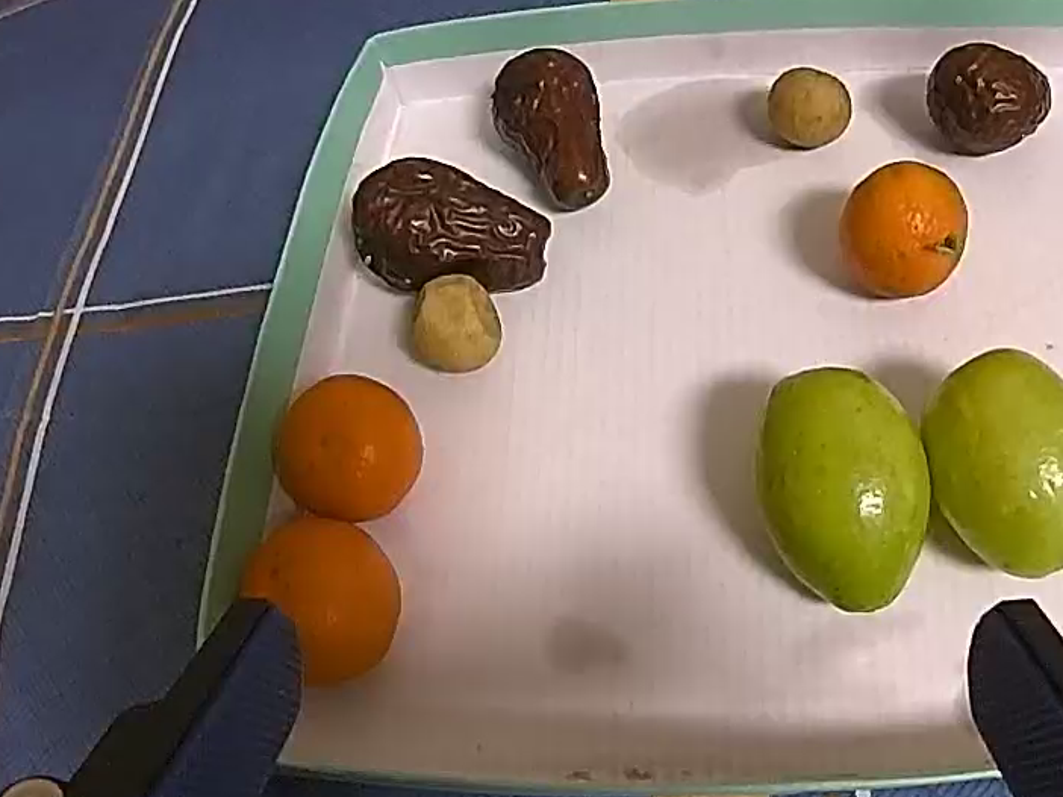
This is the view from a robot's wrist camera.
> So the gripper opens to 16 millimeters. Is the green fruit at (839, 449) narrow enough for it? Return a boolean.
False
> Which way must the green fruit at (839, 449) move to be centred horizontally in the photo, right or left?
Left
